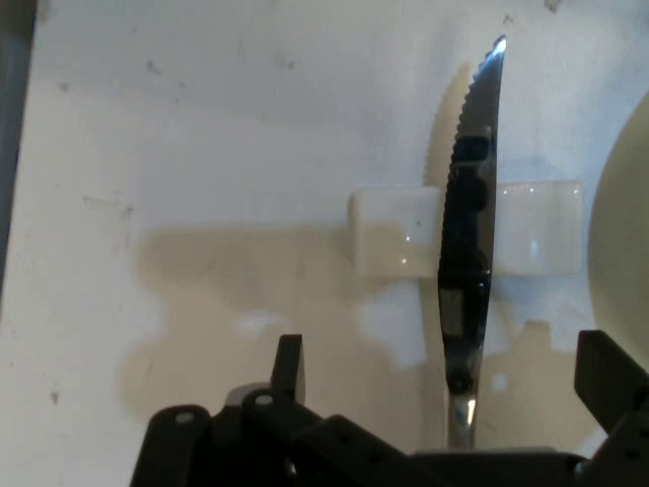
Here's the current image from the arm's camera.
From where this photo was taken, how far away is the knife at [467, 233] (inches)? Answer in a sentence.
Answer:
The knife at [467, 233] lies at roughly 7.9 inches from the camera.
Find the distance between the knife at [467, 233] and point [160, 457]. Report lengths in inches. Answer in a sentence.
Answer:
The estimated distance from point [160, 457] to the knife at [467, 233] is 5.0 inches.
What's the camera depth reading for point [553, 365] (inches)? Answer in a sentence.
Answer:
From where the picture was taken, point [553, 365] is about 8.8 inches away.
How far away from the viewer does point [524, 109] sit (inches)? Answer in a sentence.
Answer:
The camera depth at point [524, 109] is 8.6 inches.
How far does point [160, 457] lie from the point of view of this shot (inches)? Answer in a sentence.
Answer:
The depth of point [160, 457] is 4.2 inches.
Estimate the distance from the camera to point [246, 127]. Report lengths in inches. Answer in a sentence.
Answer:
Point [246, 127] is at a depth of 9.0 inches.
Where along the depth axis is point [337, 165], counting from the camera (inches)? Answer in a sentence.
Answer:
The range from the camera to point [337, 165] is 8.9 inches.
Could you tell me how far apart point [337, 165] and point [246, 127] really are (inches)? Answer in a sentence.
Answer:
The actual distance between point [337, 165] and point [246, 127] is close to 1.4 inches.
